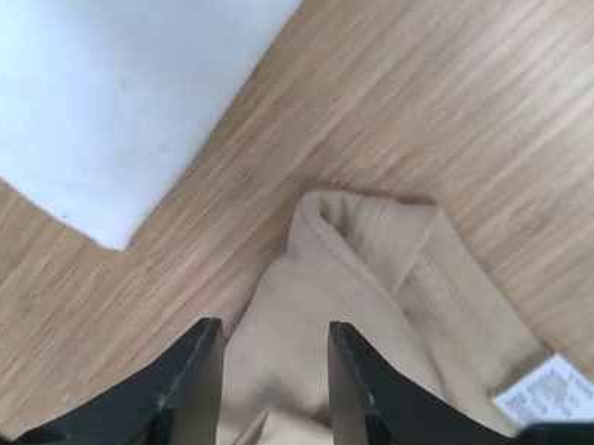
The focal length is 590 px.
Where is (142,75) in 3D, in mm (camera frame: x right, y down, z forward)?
(-47, -45, 181)

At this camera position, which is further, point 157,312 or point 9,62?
point 157,312

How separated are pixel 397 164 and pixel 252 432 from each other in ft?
0.368

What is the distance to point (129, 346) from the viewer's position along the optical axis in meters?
0.229

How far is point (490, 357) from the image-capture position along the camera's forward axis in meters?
0.212

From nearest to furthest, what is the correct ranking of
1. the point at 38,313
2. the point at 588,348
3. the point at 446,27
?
the point at 446,27 → the point at 588,348 → the point at 38,313

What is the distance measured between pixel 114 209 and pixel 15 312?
0.072 m

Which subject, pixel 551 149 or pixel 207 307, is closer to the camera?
pixel 551 149

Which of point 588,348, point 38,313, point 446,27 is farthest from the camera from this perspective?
point 38,313

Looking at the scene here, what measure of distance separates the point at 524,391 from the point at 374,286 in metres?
0.066

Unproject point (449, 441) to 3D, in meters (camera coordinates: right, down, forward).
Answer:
(0.019, 0.028, 0.073)

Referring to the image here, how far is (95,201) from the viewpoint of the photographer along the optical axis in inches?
7.83

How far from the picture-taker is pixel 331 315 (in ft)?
0.696

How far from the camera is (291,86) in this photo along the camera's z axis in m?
0.190

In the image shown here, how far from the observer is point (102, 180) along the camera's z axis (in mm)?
196

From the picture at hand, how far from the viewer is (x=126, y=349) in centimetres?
22.9

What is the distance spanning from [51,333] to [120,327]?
0.030 meters

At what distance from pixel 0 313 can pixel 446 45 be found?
194mm

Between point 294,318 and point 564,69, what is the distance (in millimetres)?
119

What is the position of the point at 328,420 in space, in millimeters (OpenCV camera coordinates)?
(12, 73, 212)

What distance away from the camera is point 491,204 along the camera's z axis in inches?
7.66

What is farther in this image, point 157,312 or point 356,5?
point 157,312

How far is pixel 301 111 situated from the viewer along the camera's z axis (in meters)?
0.192
